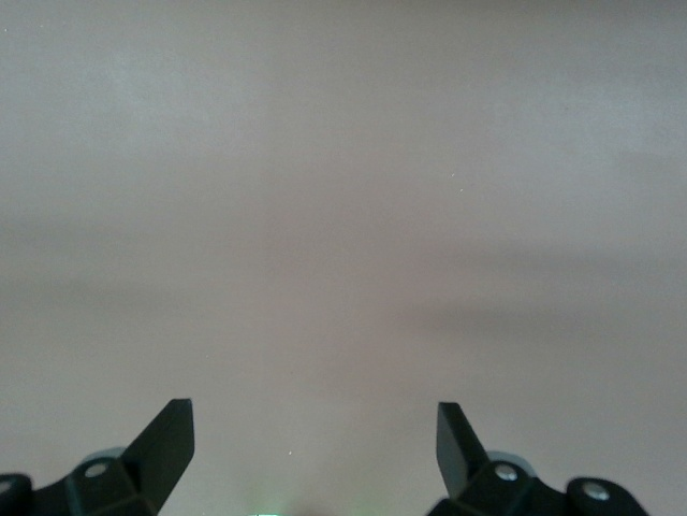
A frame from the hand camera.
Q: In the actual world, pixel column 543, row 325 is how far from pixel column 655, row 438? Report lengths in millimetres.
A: approx. 268mm
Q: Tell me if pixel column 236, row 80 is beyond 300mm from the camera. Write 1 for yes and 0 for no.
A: 1
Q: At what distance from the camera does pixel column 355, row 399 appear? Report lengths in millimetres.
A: approx. 637mm
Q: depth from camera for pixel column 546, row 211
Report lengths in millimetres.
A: approx. 564mm
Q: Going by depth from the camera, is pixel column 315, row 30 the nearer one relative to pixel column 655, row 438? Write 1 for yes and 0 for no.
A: 1
